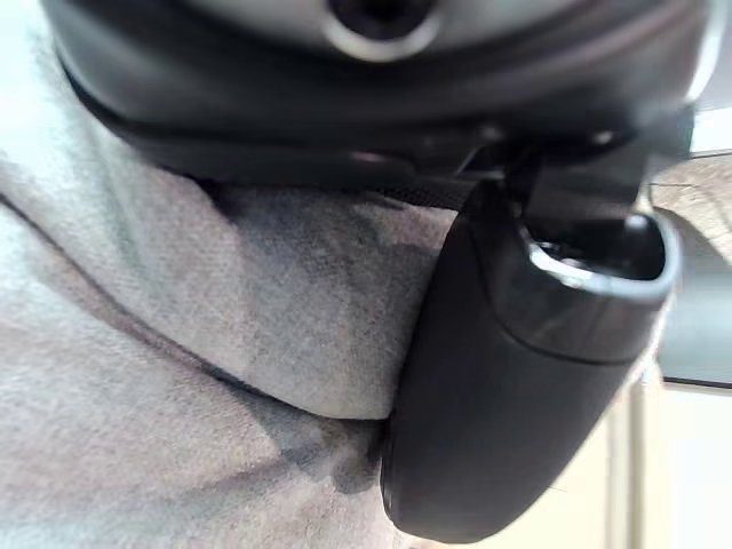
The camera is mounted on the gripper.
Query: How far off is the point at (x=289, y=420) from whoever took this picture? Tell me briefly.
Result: It's roughly 7.7 cm from the lens.
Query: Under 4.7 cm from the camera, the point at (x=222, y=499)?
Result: no
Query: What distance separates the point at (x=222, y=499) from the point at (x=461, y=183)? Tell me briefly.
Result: I'd say 8.6 cm.
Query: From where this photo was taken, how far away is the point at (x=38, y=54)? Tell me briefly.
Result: The camera is 7.3 cm from the point at (x=38, y=54).
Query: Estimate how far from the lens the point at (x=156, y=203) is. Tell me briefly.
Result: 6.6 cm, roughly.
